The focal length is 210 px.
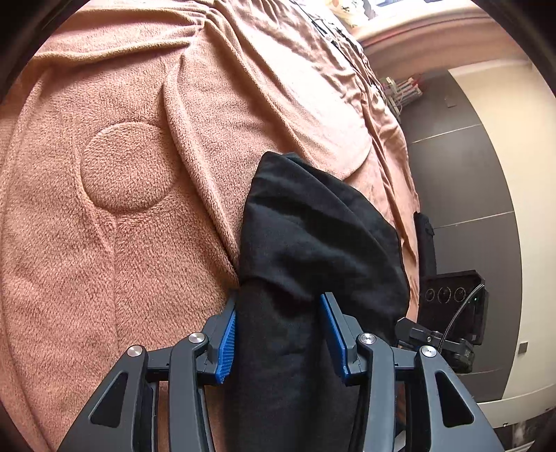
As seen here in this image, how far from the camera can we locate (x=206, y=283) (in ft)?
0.335

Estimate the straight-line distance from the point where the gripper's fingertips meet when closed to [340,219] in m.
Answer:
0.062

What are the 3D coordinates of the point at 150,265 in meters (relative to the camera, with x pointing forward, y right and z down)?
(0.084, -0.058, 0.011)

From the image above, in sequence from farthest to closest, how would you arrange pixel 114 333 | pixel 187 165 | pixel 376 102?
pixel 376 102 > pixel 187 165 > pixel 114 333

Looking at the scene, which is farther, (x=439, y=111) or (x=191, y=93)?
(x=439, y=111)

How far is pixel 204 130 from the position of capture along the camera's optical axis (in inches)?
4.46

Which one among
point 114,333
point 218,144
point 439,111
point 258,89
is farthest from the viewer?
point 439,111

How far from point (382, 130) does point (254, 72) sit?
437 mm

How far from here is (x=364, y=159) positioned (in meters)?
0.295

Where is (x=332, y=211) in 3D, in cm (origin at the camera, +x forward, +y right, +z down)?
(13.1, 3.3, -1.8)

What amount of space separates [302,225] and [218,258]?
0.053 meters

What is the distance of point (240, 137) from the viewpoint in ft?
0.441

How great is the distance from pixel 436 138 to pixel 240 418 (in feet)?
6.160

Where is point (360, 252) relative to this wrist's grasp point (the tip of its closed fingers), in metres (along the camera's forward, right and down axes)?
(0.006, 0.054, -0.027)

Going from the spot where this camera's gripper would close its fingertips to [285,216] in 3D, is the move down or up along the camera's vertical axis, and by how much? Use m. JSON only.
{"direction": "up", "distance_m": 0.049}

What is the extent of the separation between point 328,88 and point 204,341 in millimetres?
387

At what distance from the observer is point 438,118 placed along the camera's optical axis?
44.95 inches

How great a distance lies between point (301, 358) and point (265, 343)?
2.5 cm

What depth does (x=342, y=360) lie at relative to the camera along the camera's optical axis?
0.071 m

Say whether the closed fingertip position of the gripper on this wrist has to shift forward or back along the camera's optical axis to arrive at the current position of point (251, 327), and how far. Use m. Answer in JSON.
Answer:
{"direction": "back", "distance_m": 0.034}

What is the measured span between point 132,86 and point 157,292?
0.119 metres

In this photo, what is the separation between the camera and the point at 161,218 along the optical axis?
9.1 cm

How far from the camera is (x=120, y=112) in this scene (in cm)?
7.5

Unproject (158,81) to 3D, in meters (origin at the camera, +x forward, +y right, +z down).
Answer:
(0.092, -0.078, -0.103)

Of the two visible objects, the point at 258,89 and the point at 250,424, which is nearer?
the point at 250,424

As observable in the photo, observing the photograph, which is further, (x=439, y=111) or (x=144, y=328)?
(x=439, y=111)

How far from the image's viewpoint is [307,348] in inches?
4.30
